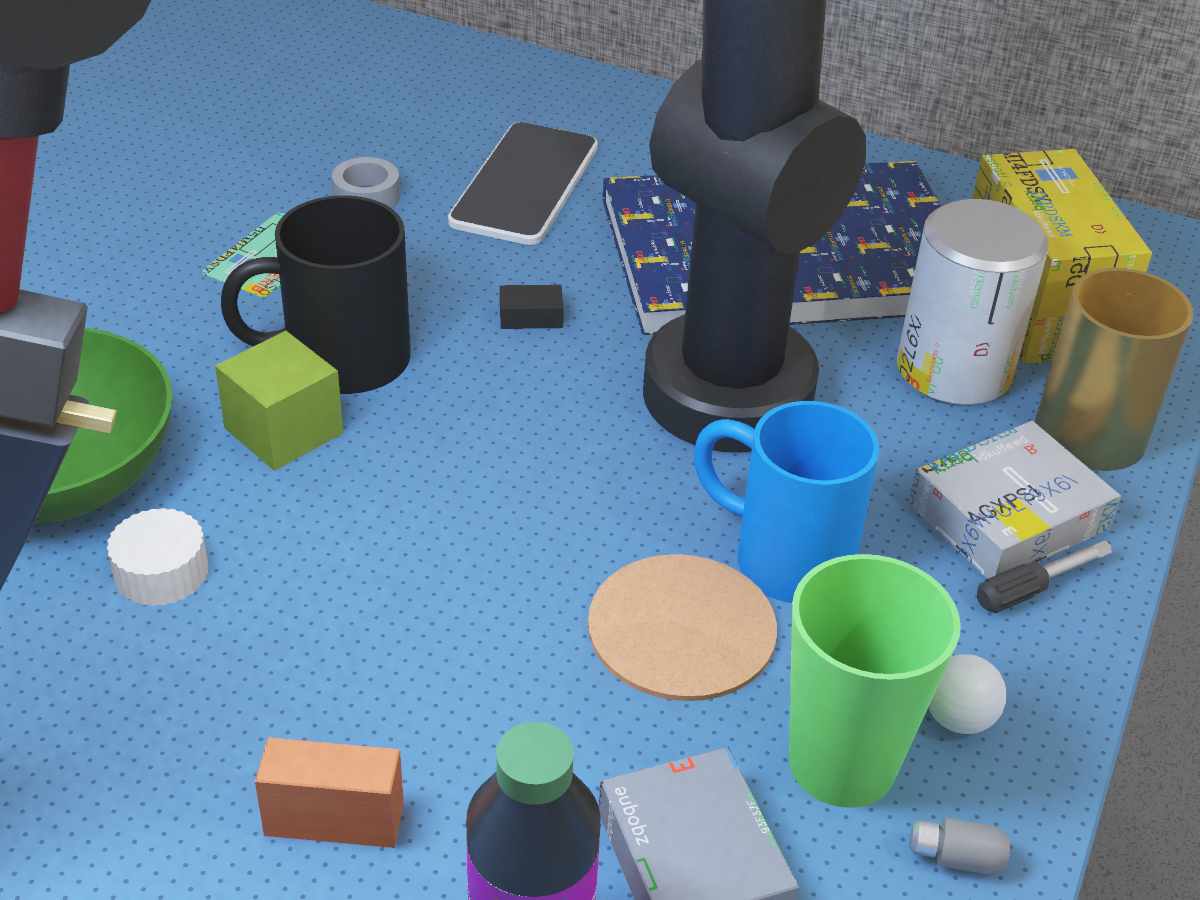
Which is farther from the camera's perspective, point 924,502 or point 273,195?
point 273,195

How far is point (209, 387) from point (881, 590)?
0.453 metres

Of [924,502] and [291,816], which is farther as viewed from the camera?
[924,502]

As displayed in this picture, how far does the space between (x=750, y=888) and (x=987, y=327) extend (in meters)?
0.402

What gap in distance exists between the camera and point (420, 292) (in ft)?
3.565

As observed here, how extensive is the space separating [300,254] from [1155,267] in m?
0.590

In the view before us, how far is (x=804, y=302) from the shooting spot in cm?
106.7

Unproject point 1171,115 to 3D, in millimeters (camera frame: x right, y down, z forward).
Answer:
(433, -253, 1234)

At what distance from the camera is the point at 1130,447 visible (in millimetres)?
972

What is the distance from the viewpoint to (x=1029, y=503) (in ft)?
3.004

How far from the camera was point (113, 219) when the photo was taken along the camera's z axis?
1.135m

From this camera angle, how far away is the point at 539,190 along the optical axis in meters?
1.169

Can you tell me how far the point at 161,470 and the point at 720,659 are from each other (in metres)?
0.346

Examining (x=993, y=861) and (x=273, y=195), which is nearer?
(x=993, y=861)

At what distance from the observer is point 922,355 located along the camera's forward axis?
100.7cm

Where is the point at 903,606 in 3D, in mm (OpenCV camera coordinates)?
(144, 74, 772)

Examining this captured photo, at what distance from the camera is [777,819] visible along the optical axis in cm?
78.5

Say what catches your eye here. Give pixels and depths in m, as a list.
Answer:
- mug (788, 503): 0.844 m
